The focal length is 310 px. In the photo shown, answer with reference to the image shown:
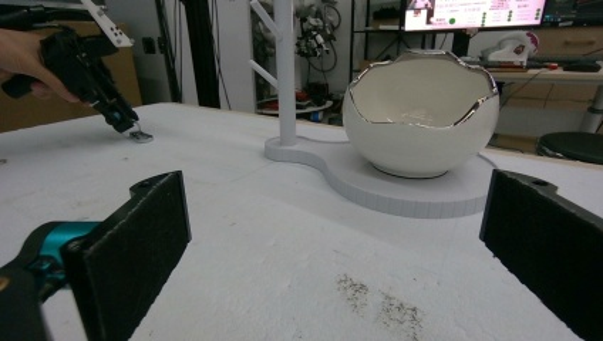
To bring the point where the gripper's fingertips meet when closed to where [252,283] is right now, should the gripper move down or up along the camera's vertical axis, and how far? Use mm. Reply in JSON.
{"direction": "down", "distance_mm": 62}

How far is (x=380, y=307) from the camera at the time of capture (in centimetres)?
16.8

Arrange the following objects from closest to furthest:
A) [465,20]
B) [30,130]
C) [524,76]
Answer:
[30,130]
[524,76]
[465,20]

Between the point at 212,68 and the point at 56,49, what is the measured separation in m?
1.199

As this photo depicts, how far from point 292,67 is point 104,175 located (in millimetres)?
239

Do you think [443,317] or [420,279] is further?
[420,279]

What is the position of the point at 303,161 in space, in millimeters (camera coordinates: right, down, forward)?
(3, -10, 352)

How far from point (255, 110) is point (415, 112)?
8.741 ft

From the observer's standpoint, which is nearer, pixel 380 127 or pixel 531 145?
pixel 380 127

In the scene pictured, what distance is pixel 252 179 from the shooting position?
31.9cm

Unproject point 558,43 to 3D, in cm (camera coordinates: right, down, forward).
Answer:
(149.2, -73.7, 178.3)

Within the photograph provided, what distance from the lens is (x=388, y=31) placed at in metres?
2.849

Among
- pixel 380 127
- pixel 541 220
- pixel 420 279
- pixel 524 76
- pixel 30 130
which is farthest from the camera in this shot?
pixel 524 76

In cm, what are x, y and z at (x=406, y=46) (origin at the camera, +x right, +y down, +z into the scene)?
(102.3, -121.0, 300.6)

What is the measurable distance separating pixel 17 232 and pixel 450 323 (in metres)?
0.311

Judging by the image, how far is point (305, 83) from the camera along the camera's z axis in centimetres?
349.4

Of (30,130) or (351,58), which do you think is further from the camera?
(351,58)

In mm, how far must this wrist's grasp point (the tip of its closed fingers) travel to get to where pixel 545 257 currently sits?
65

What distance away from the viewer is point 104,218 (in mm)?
258

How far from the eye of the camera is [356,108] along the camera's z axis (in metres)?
0.262

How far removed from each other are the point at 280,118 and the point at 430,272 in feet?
0.784

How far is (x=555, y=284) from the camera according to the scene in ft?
0.230

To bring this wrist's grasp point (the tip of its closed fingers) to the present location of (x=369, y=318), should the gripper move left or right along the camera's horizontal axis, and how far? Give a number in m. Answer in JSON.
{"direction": "right", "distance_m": 0.027}

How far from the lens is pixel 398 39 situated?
3.015 m

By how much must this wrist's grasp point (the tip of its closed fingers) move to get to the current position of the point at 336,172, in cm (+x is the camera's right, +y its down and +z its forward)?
(2.5, -0.4, 18.5)

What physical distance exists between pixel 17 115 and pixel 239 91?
1462 mm

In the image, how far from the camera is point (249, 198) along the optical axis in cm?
28.3
